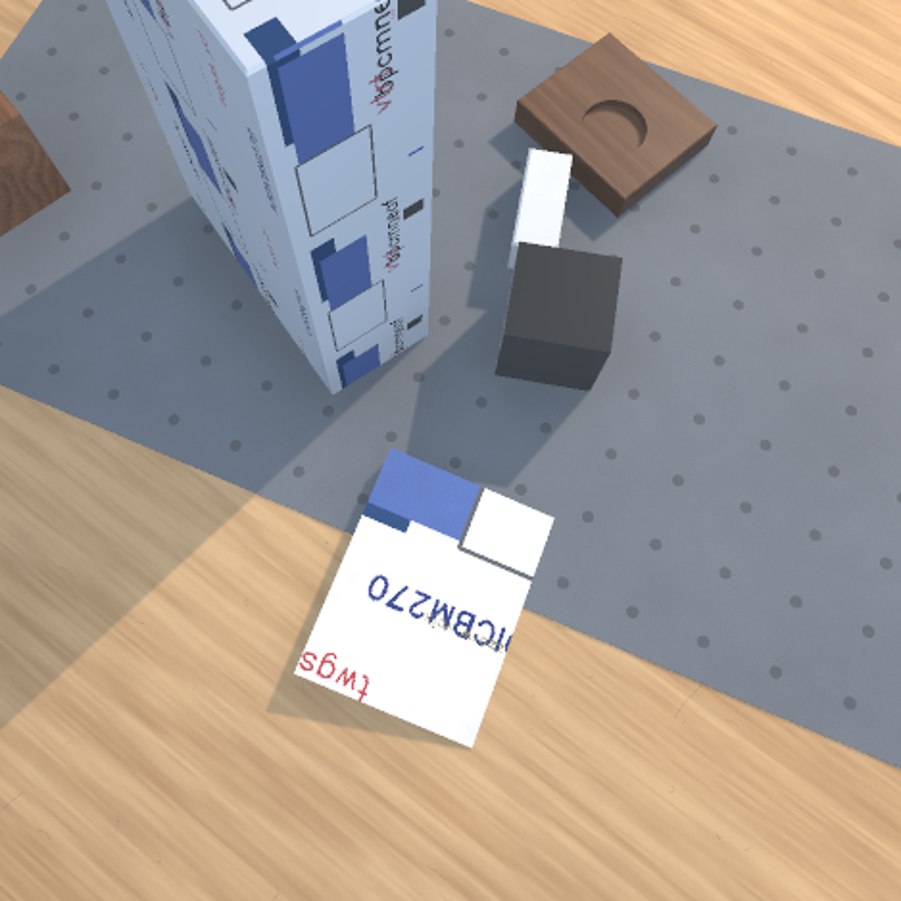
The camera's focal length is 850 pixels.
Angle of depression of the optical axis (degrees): 73°
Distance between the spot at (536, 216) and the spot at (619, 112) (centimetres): 7cm
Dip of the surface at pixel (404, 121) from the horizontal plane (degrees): 90°
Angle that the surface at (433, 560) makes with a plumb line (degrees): 81°
